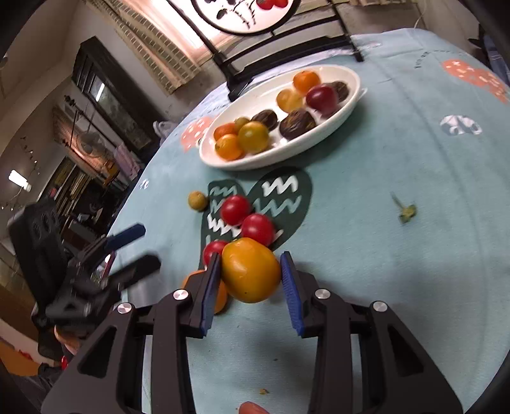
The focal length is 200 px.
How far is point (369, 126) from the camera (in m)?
0.172
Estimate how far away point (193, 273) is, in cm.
17.7
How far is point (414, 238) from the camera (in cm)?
9.6
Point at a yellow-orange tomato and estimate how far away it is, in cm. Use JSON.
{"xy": [251, 277], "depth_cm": 10.3}
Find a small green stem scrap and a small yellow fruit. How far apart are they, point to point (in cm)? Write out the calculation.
Small green stem scrap: pixel (406, 213), depth ≈ 10.5 cm
Small yellow fruit: pixel (198, 200), depth ≈ 24.0 cm
Gap across the image ≈ 17.6 cm
Depth gap = 24.0 - 10.5 = 13.5 cm
Total distance = √(gap across the image² + depth gap²) = √(17.6² + 13.5²) = 22.2 cm
